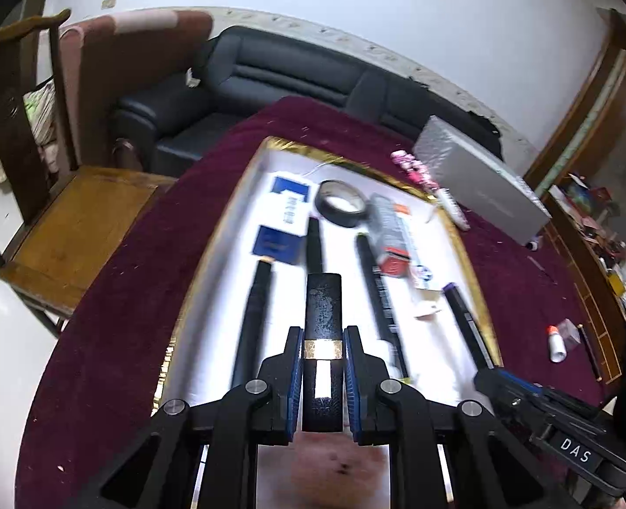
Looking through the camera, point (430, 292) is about 221mm away.
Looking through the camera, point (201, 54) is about 1036mm away.
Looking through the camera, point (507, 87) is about 1105mm away.
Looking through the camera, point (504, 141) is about 1349mm away.
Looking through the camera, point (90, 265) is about 400mm away.
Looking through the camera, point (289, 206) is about 204mm away.
